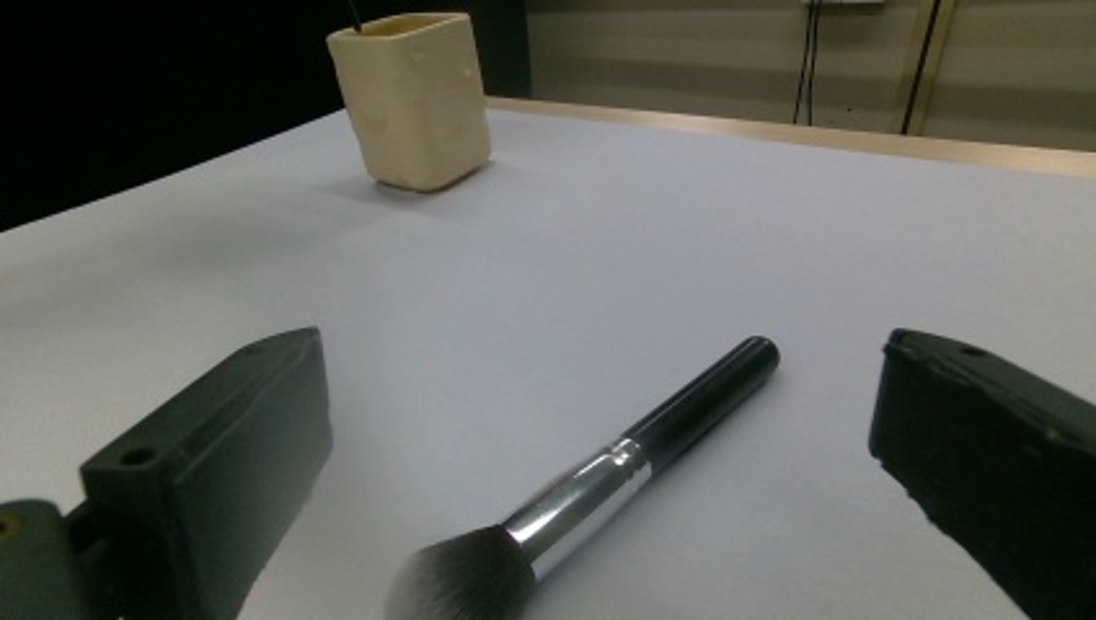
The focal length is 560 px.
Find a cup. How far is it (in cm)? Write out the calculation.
Location: (417, 96)
Opposite edges: (353, 120), (483, 83)
Span in pixels = sqrt((483 - 353)^2 + (120 - 83)^2) = 135 px
True span: about 9.6 cm
Distance = focal length * true span / span in pixels = 560 * 9.6 / 135 = 39.8 cm
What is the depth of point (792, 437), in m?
0.20
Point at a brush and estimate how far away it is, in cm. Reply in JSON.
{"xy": [647, 448], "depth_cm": 18.2}
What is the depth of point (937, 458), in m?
0.08
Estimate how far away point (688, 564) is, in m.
0.16
